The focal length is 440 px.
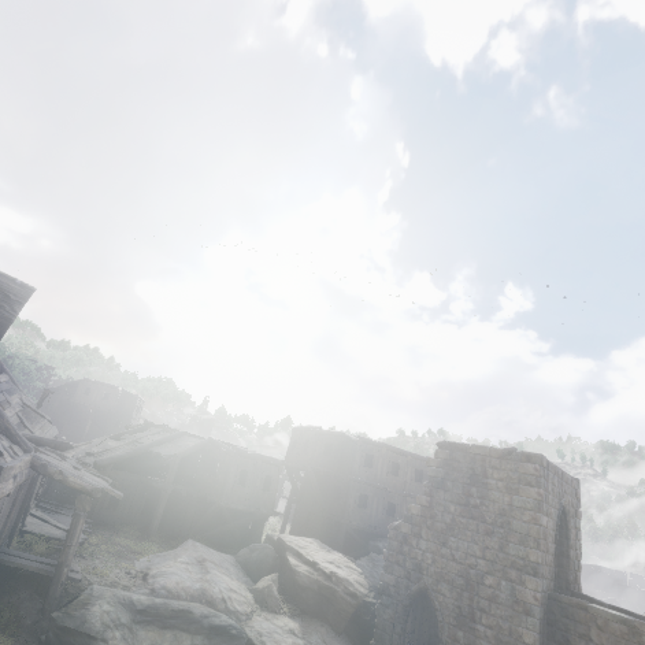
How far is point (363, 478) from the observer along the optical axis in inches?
1290

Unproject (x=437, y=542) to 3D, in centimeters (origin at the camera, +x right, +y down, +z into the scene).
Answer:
(457, 898, 1915)

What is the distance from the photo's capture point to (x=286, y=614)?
60.5 ft

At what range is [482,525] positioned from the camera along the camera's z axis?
18.4 m

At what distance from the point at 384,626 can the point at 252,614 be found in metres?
5.67

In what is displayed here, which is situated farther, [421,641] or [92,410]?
[92,410]

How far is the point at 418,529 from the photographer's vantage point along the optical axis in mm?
19797

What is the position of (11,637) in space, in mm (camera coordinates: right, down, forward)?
(-8703, 8760, 12086)

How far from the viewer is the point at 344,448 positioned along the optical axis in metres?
34.6

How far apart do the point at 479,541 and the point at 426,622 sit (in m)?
4.57

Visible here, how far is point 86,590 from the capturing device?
45.8 ft

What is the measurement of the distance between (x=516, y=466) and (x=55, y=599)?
55.2 feet

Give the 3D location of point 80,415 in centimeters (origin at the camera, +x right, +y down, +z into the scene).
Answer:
(-3091, 1182, 5388)

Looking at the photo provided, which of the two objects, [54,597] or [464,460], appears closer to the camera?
[54,597]

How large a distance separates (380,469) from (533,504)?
1685 cm

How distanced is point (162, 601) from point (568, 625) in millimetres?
13869

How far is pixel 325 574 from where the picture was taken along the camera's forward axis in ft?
65.8

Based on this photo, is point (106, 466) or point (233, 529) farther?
point (233, 529)

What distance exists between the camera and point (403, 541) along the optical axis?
19973 millimetres

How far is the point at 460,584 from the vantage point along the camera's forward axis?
59.4 ft

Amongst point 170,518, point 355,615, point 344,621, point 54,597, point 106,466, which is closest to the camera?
point 54,597

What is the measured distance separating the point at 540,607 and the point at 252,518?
1644cm

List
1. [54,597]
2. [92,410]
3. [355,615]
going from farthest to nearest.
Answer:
[92,410] > [355,615] > [54,597]
